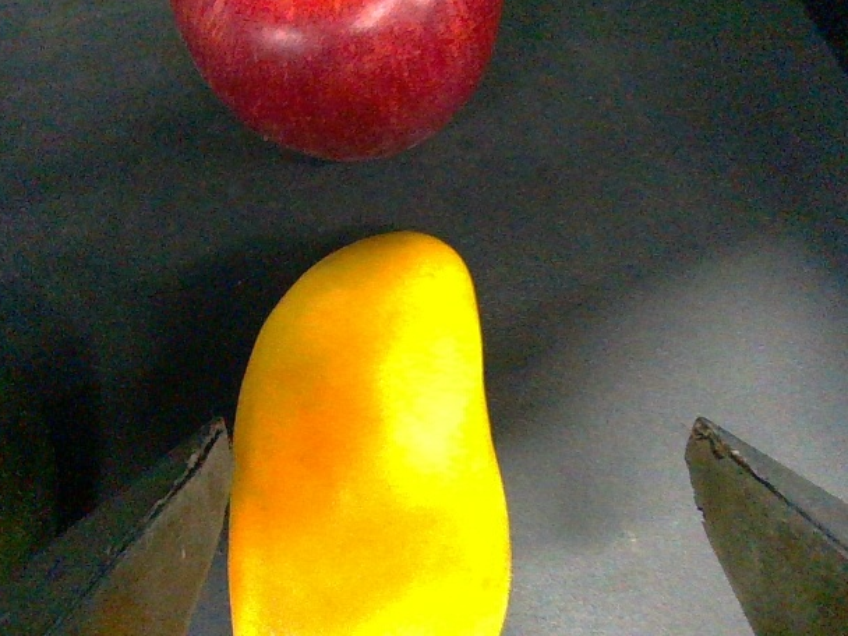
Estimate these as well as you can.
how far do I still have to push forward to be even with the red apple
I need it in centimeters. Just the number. 5.7
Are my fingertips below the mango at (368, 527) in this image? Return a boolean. false
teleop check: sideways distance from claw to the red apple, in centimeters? 2.0 to the left
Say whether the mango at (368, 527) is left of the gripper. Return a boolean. true
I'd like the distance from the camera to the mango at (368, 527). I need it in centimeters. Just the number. 10.3
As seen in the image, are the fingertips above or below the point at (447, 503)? above
